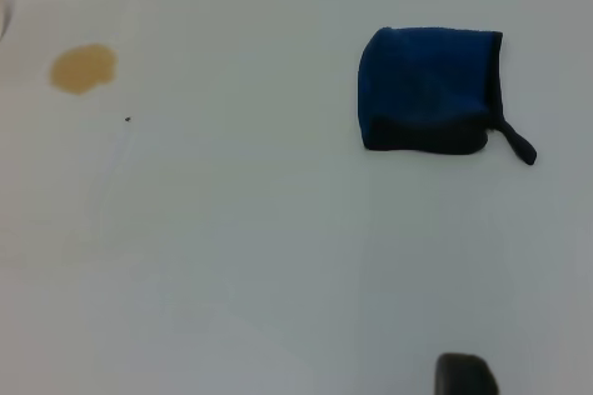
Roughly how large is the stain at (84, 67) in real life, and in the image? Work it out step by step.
Real span: about 5.5 cm
Endpoints: (51, 82), (114, 55)
Span in the image = sqrt((114 - 51)^2 + (82 - 55)^2) = 69 px
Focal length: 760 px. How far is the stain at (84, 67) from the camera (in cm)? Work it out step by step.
Distance = focal length * real span / span in the image = 760 * 5.5 / 69 = 60.6 cm
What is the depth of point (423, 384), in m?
0.490
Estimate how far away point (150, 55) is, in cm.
63.4
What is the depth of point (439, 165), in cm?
57.8
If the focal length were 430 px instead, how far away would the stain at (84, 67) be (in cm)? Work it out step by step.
Distance = focal length * real span / span in the image = 430 * 5.5 / 69 = 34.3 cm
